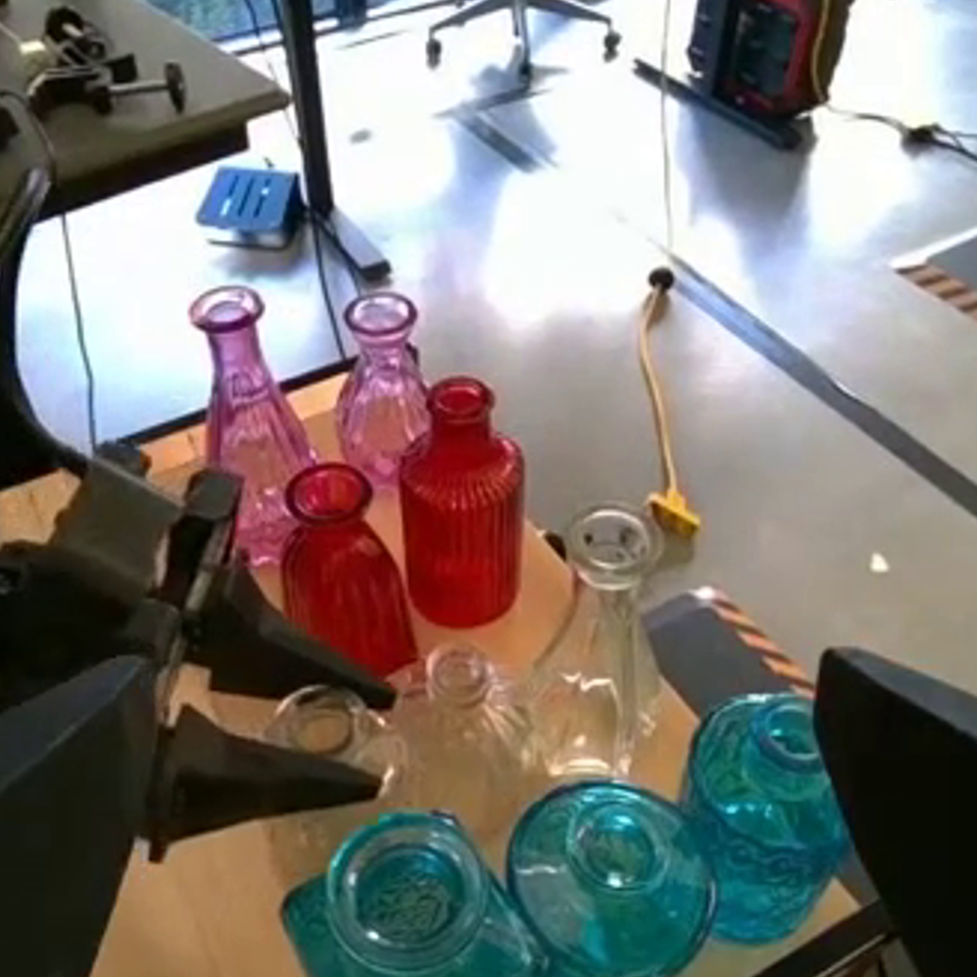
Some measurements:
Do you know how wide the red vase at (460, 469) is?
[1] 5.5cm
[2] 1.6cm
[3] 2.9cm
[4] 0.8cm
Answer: 1
